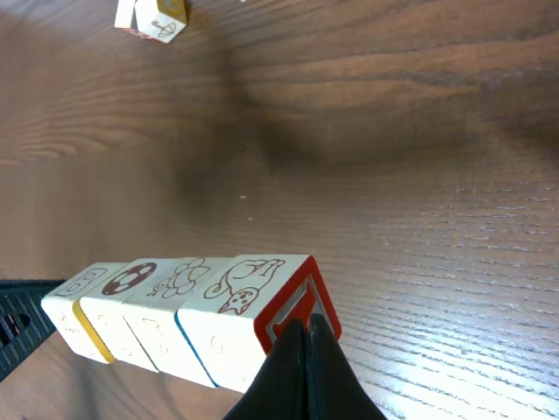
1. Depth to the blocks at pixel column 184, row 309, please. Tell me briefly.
Maybe 0.106 m.
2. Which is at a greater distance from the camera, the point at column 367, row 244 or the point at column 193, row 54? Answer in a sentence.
The more distant is the point at column 193, row 54.
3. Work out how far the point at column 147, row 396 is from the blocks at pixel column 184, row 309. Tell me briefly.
Just about 0.309 m.
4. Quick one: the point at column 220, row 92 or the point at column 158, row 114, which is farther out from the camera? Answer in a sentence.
The farther one is the point at column 158, row 114.
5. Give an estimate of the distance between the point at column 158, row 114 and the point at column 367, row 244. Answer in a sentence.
That's roughly 0.240 m.
